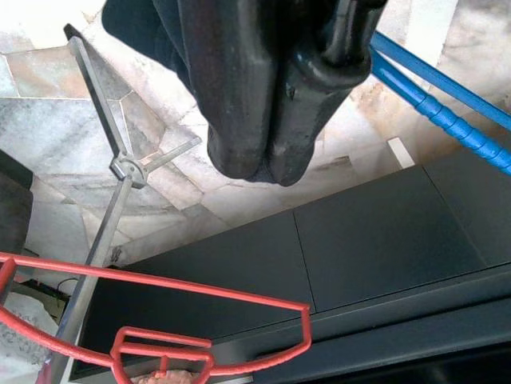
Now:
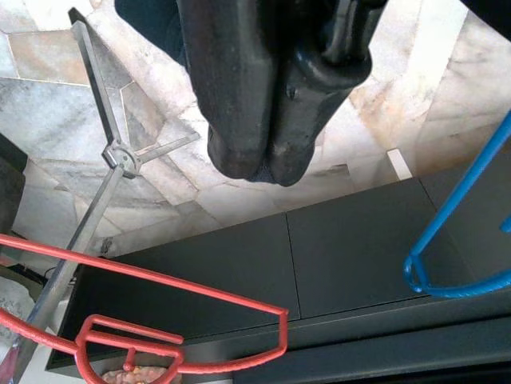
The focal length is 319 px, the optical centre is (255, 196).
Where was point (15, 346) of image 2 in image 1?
[48, 361]
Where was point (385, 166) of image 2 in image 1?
[386, 155]
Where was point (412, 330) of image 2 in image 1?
[426, 315]
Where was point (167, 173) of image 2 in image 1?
[171, 178]
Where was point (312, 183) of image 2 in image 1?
[315, 177]
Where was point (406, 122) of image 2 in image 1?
[404, 110]
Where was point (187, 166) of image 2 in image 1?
[190, 170]
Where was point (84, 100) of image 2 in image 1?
[85, 113]
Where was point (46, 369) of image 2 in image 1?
[70, 380]
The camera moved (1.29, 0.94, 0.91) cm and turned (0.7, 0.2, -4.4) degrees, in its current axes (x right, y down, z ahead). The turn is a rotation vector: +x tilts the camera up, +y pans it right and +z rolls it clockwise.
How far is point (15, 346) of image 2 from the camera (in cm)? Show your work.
In image 1: (48, 361)
Lens distortion: small
Without the rotation = (48, 361) rotated by (-0.7, -0.2, 4.4) degrees = (33, 350)
Disparity in x = 33 - 15 = 18 px
Pixels from centre = 33 - 255 = -222 px
Depth = (focal length * move right - pixels from centre * move ahead) / disparity = (319 * 1.29 - (-222) * 0.91) / 18 = (411.51 - (-202.02)) / 18 = 613.53 / 18 = 34.1 cm
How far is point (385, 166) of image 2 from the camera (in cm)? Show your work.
In image 1: (386, 155)
Lens distortion: small
Without the rotation = (386, 155) rotated by (-0.7, -0.2, 4.4) degrees = (387, 169)
Disparity in y = 169 - 166 = 3 px, too small to triangulate
Depth ~ 97.3 cm
